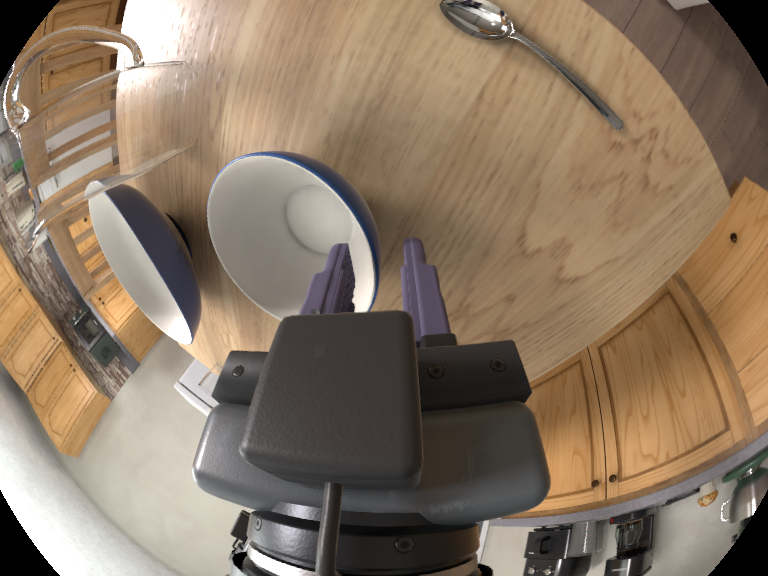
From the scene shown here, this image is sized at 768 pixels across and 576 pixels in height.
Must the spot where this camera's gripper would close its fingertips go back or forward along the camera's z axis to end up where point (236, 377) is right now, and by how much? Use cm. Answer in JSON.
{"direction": "back", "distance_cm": 8.7}

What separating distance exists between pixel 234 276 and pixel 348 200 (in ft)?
0.475

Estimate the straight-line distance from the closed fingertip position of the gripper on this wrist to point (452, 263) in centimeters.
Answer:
8.3

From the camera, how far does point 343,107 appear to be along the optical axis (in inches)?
6.11

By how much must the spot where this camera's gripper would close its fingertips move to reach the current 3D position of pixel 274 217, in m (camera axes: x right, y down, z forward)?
(-0.096, -0.047, 0.060)

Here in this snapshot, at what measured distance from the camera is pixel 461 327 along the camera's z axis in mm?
257

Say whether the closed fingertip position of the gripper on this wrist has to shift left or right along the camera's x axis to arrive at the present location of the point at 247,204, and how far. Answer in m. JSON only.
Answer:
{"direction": "left", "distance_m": 0.113}

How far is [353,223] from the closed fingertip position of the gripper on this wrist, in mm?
63

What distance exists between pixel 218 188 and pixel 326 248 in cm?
11.1

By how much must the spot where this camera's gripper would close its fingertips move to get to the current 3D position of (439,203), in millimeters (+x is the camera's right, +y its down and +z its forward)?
(45, -46, 27)

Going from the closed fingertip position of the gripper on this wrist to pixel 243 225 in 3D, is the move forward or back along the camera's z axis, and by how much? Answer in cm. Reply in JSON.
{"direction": "forward", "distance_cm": 4.8}

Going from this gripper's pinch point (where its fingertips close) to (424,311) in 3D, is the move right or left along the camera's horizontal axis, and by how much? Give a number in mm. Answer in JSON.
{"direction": "right", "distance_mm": 19}

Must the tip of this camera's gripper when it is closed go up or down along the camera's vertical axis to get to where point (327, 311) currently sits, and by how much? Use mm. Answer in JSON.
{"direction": "down", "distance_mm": 27}

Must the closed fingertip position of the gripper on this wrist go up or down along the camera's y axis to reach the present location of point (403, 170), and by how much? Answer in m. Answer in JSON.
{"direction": "up", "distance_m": 0.068}

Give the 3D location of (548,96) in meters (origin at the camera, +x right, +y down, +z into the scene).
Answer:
(0.103, -0.120, 0.110)

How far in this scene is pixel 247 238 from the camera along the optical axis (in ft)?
0.701

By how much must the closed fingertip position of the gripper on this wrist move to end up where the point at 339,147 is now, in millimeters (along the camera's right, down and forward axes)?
(-30, -90, 20)

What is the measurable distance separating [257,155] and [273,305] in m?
0.141

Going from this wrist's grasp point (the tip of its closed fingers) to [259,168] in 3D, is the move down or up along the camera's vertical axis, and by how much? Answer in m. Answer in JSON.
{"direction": "up", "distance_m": 0.070}

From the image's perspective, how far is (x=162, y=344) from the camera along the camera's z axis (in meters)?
1.959
